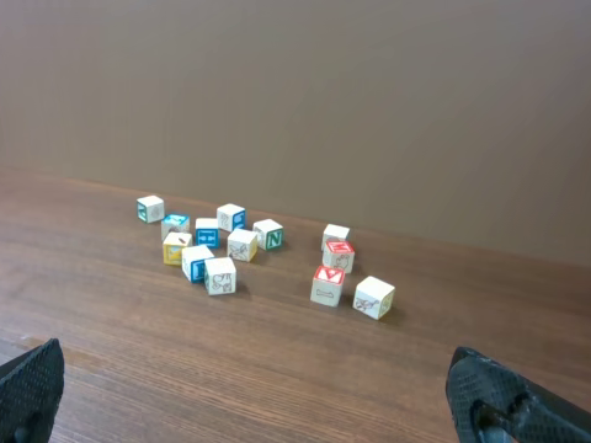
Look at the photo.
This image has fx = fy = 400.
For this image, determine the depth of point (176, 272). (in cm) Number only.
47.0
